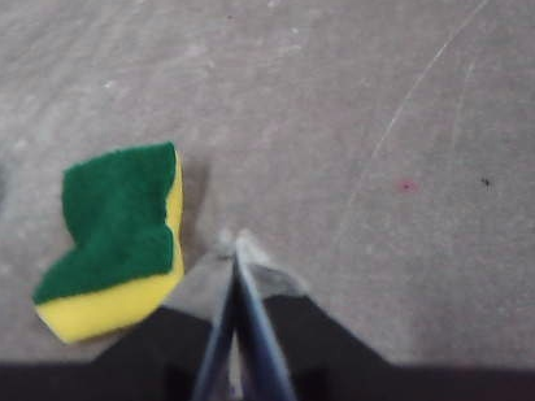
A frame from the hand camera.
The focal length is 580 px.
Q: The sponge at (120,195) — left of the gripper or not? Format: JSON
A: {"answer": true}
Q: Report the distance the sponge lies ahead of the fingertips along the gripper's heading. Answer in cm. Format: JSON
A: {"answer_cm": 15.6}
